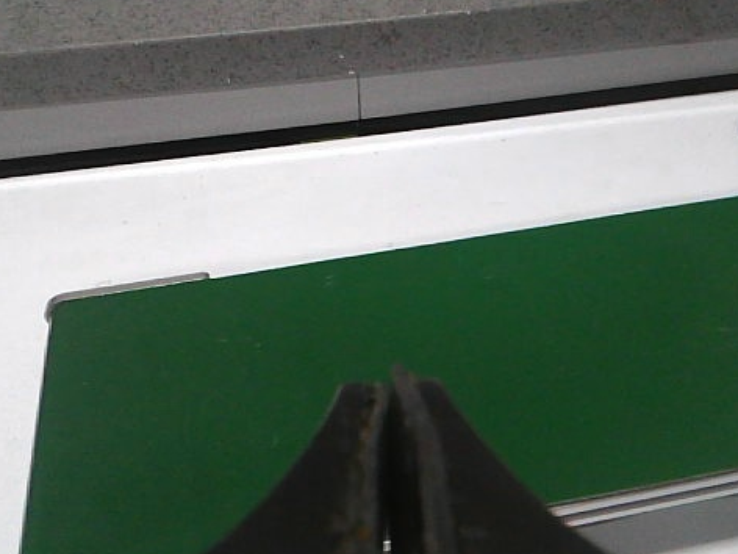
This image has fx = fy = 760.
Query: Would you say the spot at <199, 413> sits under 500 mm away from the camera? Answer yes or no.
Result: yes
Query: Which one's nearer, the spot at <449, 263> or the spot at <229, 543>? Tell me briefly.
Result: I'd say the spot at <229, 543>.
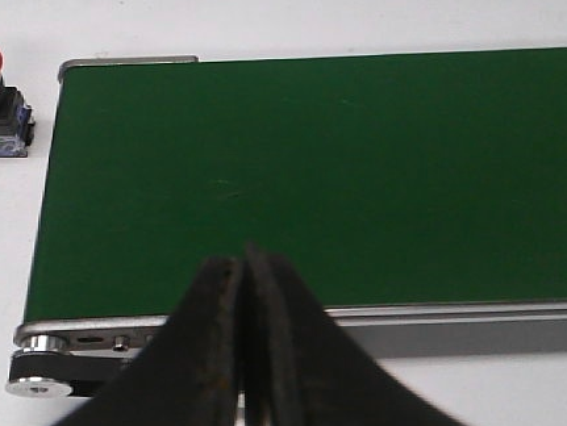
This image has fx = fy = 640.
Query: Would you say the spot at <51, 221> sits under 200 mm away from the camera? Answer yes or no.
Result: no
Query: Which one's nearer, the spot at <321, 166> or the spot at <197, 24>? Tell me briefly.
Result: I'd say the spot at <321, 166>.
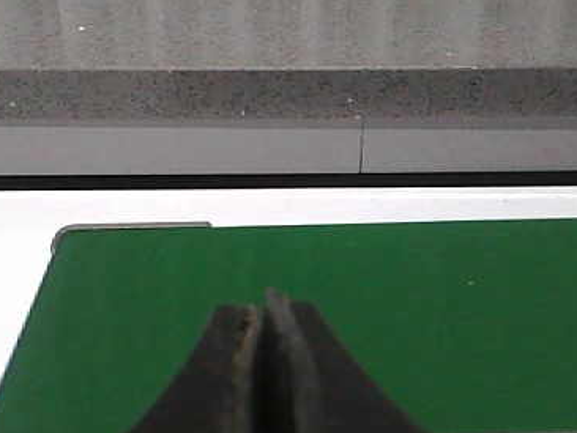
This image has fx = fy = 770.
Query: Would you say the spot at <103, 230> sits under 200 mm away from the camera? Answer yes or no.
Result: no
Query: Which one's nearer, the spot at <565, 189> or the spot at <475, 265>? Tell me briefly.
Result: I'd say the spot at <475, 265>.
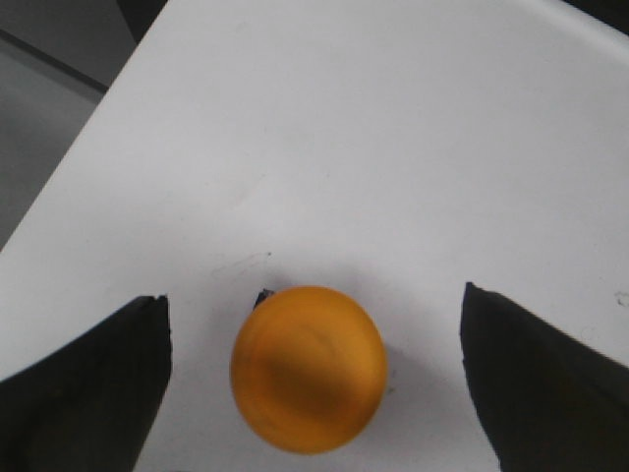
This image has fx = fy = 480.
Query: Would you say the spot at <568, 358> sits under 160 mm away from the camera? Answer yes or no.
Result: yes
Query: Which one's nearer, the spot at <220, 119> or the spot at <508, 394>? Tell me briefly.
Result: I'd say the spot at <508, 394>.
